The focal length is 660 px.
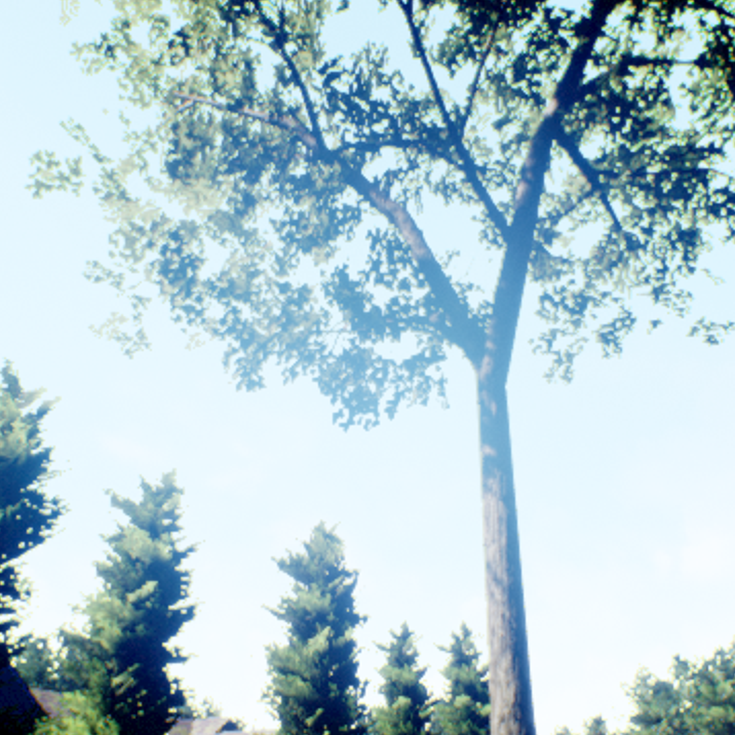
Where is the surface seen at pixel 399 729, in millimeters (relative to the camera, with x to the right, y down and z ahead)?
(1488, 17266, 29737)

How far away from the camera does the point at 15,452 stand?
16.3 metres

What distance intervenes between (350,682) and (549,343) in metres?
17.8

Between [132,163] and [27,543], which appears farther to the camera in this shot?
[27,543]

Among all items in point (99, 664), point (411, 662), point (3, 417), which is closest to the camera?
point (3, 417)

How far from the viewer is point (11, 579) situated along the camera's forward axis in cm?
1491

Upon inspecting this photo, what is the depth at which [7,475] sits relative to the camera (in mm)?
16601

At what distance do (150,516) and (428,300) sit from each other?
13.0 meters

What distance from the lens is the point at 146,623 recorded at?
62.9 ft

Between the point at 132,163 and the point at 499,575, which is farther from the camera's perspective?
the point at 132,163

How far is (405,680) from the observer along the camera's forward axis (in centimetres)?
3133

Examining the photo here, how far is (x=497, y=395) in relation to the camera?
34.4ft

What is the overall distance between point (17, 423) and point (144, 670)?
834 centimetres

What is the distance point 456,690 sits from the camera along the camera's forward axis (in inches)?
1466

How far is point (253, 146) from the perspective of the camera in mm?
11793

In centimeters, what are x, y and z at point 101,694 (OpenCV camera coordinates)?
(-749, 928, 1762)

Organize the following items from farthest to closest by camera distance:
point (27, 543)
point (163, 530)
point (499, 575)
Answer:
point (163, 530) > point (27, 543) > point (499, 575)

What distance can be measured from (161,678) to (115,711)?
1488 millimetres

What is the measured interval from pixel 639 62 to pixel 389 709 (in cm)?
2892

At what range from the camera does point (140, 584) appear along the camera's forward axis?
66.9ft

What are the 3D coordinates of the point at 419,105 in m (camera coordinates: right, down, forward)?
(1.18, -5.87, 15.60)

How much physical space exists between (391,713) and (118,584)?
16.7 m

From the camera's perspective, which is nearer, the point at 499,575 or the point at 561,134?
the point at 499,575
